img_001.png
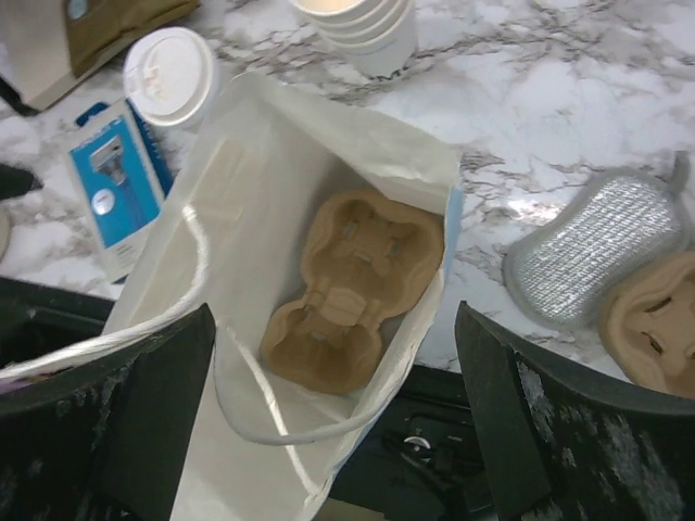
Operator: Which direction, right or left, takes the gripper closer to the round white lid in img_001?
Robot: Left
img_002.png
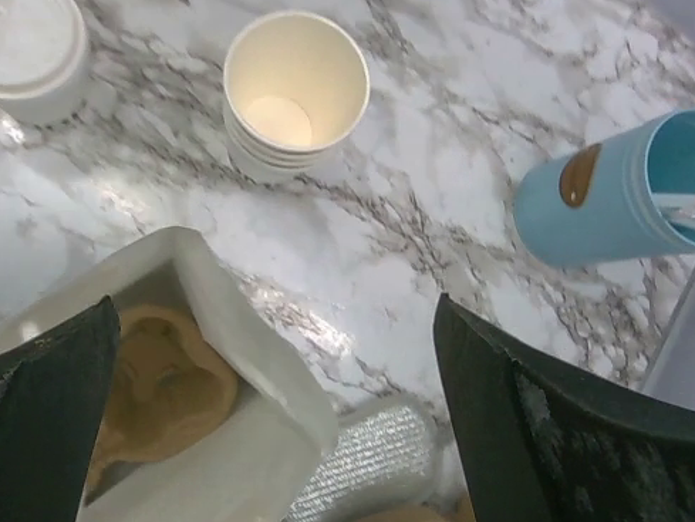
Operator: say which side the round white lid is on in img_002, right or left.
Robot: Left
